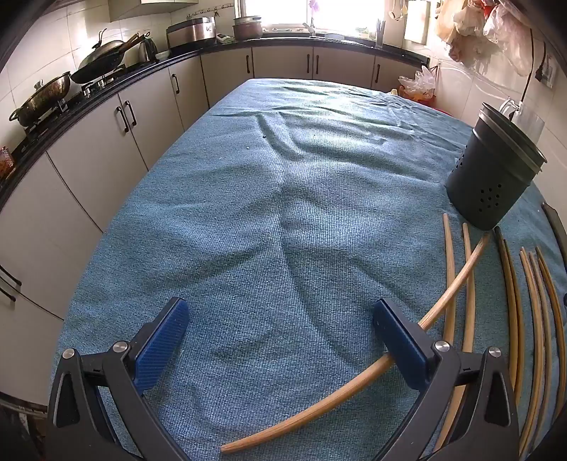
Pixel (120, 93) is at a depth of 55.6 cm.
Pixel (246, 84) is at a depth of 35.8 cm.
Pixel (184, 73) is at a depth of 91.5 cm.
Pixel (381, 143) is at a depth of 21.8 cm.
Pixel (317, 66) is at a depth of 100.1 cm.
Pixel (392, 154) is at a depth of 20.4 cm.
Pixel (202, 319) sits 10.7 cm from the camera.
